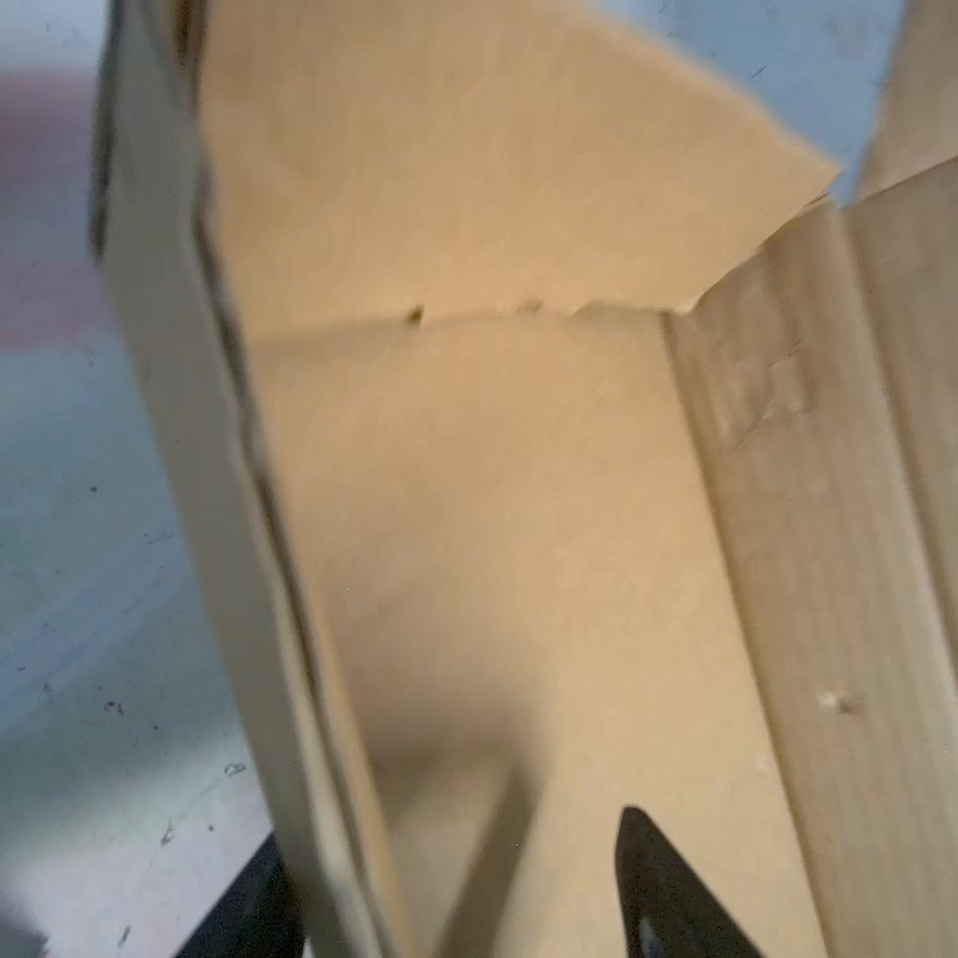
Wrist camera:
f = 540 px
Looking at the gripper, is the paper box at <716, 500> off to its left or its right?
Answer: It's right for the paper box at <716, 500>.
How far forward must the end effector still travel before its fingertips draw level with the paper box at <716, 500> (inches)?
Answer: 3.6 inches forward.
